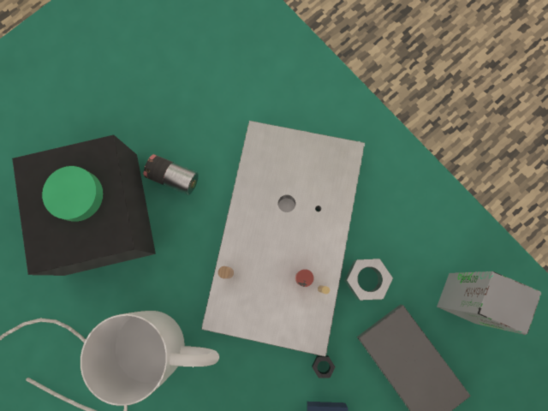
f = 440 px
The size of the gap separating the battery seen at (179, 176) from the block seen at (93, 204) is 0.007 m.
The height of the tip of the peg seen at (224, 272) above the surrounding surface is 0.030 m.
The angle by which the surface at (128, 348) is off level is 0 degrees.
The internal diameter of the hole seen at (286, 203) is 0.018 m.
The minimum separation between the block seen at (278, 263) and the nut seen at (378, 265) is 0.007 m.
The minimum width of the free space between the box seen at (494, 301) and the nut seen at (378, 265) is 0.055 m.
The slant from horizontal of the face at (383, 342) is 0 degrees.
